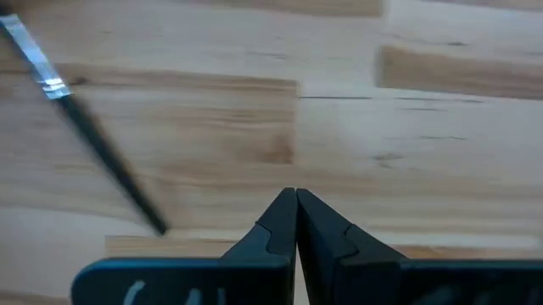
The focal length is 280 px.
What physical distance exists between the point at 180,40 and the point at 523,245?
23.0cm

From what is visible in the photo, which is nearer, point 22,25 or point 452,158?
point 22,25

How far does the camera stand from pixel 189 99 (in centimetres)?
13.7

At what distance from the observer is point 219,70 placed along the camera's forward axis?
13.5 centimetres

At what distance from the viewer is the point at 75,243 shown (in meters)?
0.15

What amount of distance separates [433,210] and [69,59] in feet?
0.68

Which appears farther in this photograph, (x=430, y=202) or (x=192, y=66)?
(x=430, y=202)

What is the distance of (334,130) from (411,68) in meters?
0.05

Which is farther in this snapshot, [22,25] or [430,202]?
[430,202]

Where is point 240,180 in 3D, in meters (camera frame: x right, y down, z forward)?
(-0.018, 0.014, 0.148)

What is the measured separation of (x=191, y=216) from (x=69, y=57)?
0.10m

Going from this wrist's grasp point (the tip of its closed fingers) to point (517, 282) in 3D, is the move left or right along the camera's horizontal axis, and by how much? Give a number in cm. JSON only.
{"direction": "right", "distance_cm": 2.2}

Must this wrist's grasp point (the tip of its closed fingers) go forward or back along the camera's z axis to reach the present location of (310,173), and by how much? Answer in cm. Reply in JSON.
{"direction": "forward", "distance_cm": 4.0}

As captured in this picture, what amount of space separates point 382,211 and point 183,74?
0.13 meters

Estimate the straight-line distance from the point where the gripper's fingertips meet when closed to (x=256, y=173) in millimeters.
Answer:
43

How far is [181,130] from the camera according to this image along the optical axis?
14.0 cm

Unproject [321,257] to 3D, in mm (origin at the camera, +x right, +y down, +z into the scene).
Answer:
(12, 26, 70)

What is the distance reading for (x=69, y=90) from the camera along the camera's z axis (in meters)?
0.13

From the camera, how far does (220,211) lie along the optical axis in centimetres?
15.0

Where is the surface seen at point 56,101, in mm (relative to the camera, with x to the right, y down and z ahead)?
(-106, -26, 133)

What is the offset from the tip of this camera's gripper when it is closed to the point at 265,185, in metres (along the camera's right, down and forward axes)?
(-0.015, -0.002, 0.039)

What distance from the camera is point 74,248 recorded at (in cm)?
14.9

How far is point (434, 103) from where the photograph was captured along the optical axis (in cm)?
14.6

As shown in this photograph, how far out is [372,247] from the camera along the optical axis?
6.3cm

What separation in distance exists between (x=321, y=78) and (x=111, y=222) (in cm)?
13.5
